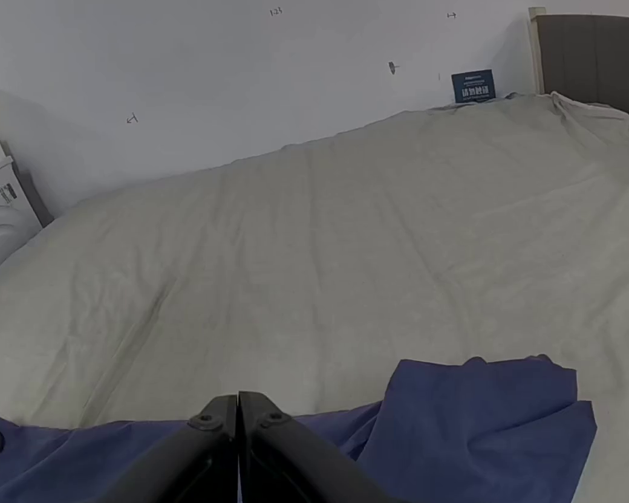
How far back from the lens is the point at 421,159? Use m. approximately 0.75 m
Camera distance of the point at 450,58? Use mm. approximately 1086 mm
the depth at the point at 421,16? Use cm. approximately 101 cm
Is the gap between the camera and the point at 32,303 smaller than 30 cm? no
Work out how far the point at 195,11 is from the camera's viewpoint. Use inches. approximately 38 in
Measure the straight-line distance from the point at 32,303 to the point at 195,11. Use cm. approximately 106 cm
